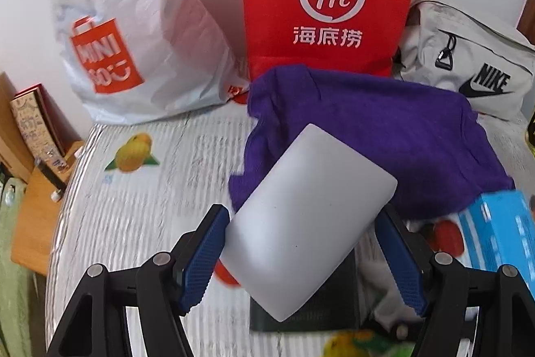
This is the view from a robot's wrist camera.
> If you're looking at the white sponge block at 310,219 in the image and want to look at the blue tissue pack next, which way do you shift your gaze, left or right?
right
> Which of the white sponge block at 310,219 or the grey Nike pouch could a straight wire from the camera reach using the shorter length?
the white sponge block
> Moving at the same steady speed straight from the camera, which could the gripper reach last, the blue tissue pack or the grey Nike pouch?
the grey Nike pouch
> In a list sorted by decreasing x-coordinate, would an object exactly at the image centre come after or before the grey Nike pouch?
after
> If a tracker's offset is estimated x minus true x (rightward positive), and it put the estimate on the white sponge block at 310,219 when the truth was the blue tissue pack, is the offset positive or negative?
negative
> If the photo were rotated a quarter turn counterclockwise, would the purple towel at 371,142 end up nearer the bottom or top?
top
